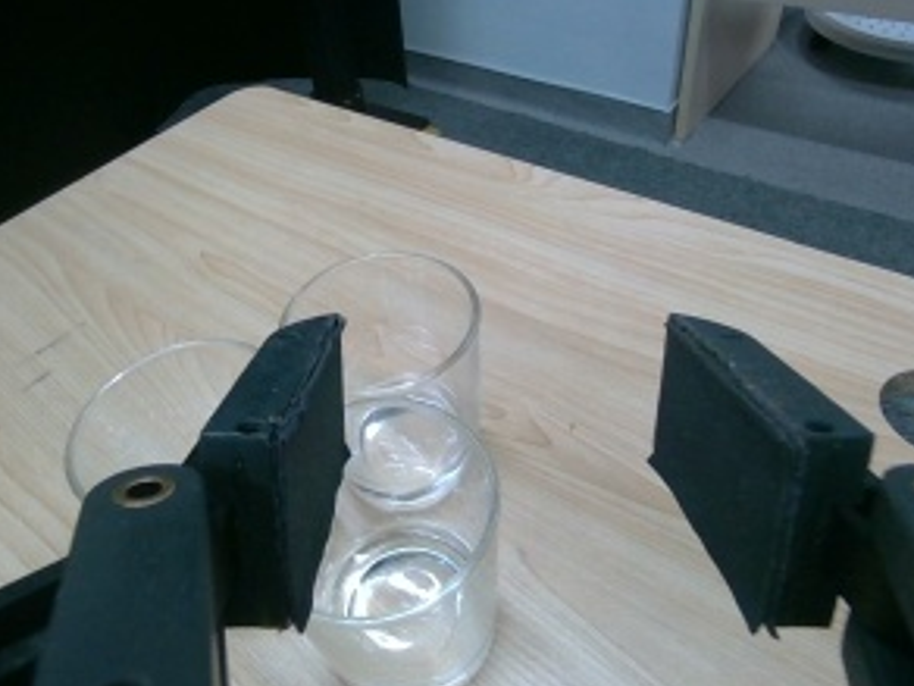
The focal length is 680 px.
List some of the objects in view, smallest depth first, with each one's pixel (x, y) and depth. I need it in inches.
clear drinking glass: [154, 408], 9.6 in
clear drinking glass: [411, 330], 10.5 in

